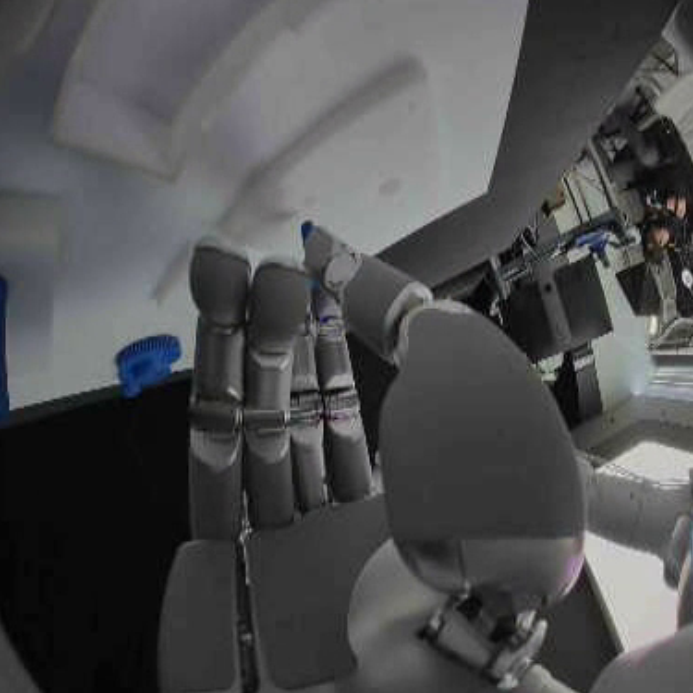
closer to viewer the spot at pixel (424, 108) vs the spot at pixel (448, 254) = spot at pixel (424, 108)
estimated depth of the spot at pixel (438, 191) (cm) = 17.2
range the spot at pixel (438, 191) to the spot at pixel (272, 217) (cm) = 12.8
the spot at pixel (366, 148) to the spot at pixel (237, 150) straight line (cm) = 6.2
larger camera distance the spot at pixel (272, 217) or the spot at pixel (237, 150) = spot at pixel (272, 217)
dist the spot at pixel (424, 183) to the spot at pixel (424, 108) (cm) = 6.6
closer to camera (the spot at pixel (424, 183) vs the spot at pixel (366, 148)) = spot at pixel (366, 148)
